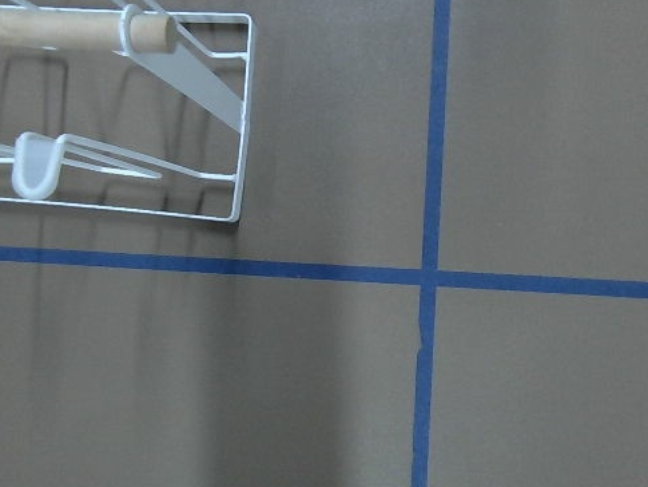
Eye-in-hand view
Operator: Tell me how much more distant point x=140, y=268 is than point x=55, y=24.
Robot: Estimated 17.6 cm.
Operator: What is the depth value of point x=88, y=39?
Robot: Looks like 22.7 cm.
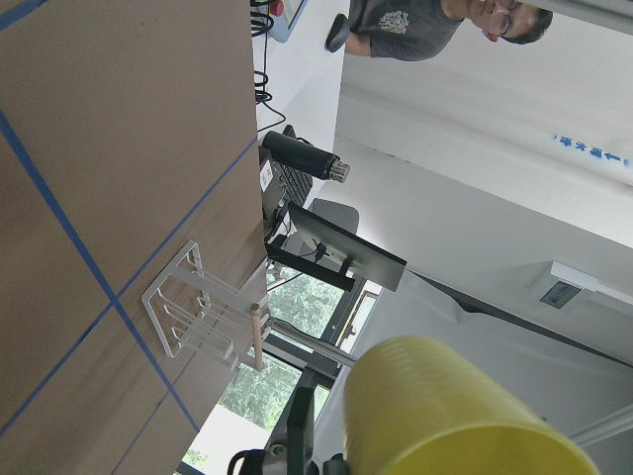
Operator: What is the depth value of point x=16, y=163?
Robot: Looks like 42.0 cm.
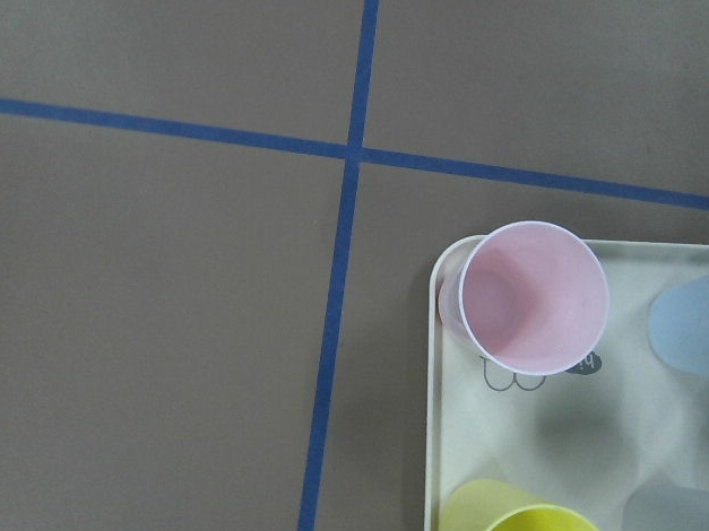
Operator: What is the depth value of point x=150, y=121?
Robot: Looks like 33.7 cm.
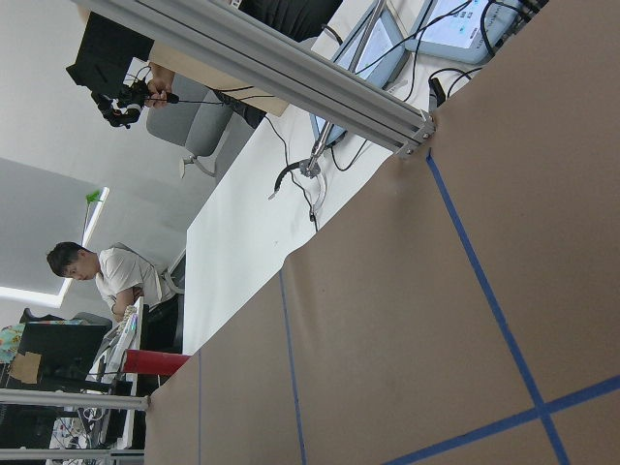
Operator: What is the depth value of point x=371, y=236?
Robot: Looks like 68.5 cm.
